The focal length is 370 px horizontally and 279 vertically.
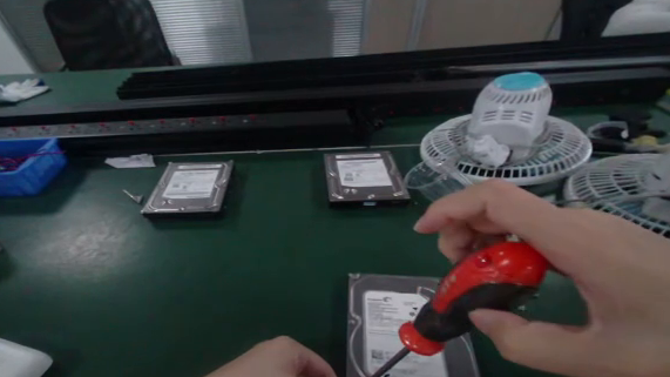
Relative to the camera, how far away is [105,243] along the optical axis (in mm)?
418

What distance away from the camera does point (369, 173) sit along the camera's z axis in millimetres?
530

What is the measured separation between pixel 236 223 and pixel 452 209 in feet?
1.129

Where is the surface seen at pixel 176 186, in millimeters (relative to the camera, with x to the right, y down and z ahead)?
(-221, -4, 494)

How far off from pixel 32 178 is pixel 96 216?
0.149 m

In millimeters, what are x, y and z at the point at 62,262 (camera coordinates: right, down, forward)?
(-314, 112, 384)

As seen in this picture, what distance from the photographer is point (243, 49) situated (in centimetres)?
271.7

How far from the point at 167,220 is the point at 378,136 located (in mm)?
428

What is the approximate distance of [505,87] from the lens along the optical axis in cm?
50.2

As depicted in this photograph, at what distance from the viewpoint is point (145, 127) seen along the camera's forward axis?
60.2cm

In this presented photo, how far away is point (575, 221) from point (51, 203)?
60.6 cm

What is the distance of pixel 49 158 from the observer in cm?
54.0

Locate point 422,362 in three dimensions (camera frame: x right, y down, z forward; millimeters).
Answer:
(69, 184, 288)

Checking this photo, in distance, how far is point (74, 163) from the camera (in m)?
0.603

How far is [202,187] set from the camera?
1.610 feet

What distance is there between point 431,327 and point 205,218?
34.8 centimetres

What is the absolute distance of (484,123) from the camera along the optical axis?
505mm
